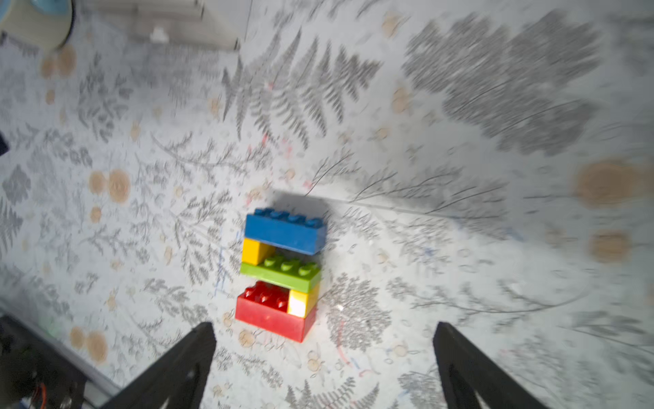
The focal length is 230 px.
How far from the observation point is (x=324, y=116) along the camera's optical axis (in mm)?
203

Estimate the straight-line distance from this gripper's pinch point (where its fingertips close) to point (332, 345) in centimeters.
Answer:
13.1

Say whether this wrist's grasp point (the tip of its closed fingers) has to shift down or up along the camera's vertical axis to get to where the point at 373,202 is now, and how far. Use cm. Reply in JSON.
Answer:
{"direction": "up", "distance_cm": 5.2}

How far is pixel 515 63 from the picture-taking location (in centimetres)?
16.1

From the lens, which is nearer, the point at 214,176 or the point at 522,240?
the point at 522,240

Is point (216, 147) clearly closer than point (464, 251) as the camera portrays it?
No

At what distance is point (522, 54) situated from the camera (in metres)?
0.16

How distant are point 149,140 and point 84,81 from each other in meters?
0.14

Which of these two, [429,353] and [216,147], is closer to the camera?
[429,353]

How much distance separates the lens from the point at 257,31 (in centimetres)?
22.0

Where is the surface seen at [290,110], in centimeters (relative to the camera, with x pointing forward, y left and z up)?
(21.2, 3.1, 8.1)

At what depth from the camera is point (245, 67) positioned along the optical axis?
225 mm

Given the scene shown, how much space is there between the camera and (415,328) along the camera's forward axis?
18.6 centimetres

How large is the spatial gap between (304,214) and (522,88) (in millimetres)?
185

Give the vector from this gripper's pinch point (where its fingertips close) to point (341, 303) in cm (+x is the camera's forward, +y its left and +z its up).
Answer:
(10.8, -1.5, -3.1)

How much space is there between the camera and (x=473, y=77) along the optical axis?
16.9 centimetres

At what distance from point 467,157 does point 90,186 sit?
1.411ft

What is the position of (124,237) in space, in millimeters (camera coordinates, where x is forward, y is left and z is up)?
(281, 246, -38)

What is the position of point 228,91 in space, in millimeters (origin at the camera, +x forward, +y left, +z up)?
(231, 96, 106)

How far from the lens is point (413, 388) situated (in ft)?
0.61

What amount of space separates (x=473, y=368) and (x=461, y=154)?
14.3 cm

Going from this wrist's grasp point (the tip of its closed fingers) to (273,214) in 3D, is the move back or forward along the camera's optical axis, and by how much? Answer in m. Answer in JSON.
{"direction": "forward", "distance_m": 0.097}

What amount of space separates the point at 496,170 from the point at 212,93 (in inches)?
10.42

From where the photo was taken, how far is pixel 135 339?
0.28 metres

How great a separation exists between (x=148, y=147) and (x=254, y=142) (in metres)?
0.14
